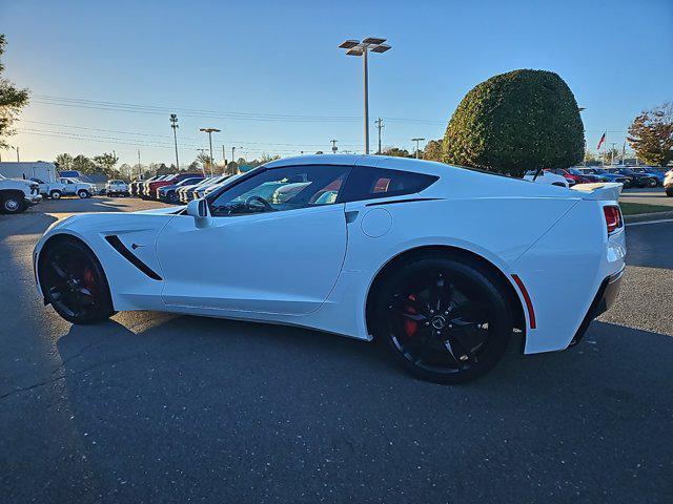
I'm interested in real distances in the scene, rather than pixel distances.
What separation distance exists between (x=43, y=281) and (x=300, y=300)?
2347 mm

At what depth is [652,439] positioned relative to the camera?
201 cm

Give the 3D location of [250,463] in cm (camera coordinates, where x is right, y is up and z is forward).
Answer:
(-38, -94, 190)

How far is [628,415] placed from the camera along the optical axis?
2219mm

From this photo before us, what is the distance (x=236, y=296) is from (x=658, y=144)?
152 feet

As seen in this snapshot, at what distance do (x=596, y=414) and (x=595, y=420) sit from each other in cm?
7

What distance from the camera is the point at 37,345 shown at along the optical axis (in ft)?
10.5

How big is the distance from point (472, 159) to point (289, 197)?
7.19 meters

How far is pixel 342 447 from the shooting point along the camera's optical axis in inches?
78.8

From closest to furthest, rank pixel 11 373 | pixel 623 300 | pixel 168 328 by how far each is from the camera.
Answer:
pixel 11 373, pixel 168 328, pixel 623 300

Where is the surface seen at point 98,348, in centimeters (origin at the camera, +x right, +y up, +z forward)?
(-174, -70, 311)

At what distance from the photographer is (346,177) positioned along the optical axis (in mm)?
2809

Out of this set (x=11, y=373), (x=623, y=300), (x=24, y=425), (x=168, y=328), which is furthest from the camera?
(x=623, y=300)

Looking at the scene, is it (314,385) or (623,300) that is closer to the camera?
(314,385)

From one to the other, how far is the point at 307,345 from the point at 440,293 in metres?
1.12

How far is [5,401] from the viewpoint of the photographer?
241cm

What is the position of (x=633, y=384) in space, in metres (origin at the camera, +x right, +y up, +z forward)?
(1.76, -0.79, 2.53)

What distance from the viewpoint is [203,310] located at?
3.17m

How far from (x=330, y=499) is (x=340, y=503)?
0.04m

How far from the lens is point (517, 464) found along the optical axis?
187 cm

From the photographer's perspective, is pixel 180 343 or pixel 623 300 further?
pixel 623 300

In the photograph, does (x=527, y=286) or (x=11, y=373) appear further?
(x=11, y=373)

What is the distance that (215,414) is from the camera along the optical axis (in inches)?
89.6
